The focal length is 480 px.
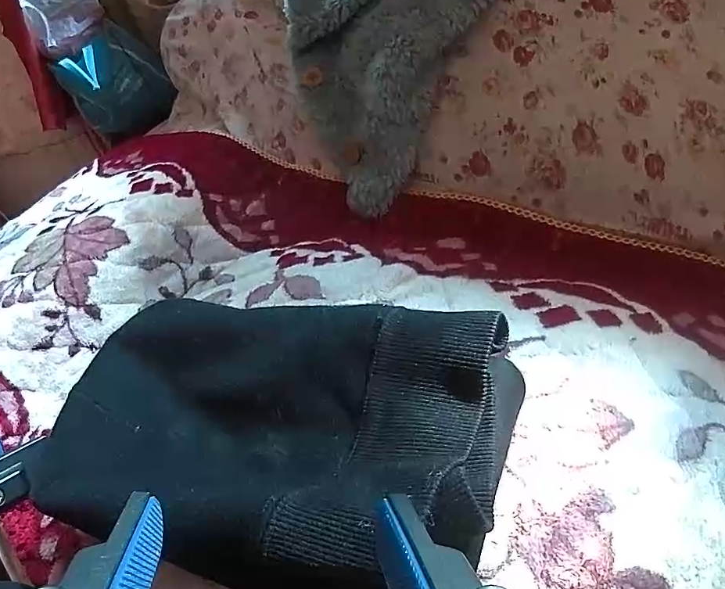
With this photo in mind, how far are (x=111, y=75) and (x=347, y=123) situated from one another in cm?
66.1

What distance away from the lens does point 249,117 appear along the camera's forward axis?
652 mm

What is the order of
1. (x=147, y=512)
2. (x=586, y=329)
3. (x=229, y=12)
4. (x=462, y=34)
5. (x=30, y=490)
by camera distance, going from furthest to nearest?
(x=229, y=12), (x=462, y=34), (x=586, y=329), (x=30, y=490), (x=147, y=512)

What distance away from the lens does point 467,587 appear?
0.251ft

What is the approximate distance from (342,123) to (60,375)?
40.7cm

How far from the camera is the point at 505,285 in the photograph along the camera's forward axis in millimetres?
354

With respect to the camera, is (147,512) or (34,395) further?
(34,395)

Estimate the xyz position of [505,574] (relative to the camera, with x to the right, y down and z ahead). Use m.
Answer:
(0.064, 0.109, 0.167)

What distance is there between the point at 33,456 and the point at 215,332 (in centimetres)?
12.4

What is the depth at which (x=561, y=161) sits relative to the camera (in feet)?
1.32

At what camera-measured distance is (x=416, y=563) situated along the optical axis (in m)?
0.08

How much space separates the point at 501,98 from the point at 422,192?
132 mm

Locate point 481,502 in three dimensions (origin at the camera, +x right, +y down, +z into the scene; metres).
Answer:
(0.042, 0.067, 0.147)

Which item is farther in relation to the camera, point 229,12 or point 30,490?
point 229,12

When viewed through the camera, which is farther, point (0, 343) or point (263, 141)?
point (263, 141)

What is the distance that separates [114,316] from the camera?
460 millimetres

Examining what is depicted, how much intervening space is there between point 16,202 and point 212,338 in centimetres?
139.8

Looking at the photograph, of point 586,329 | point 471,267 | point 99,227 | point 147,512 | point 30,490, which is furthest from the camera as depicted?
point 99,227

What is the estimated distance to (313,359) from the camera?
0.21 metres

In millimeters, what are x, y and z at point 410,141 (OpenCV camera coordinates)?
(54, -157, 477)

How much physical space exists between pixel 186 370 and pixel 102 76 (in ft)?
2.93

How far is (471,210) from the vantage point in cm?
46.0

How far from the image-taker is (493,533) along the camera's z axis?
184mm
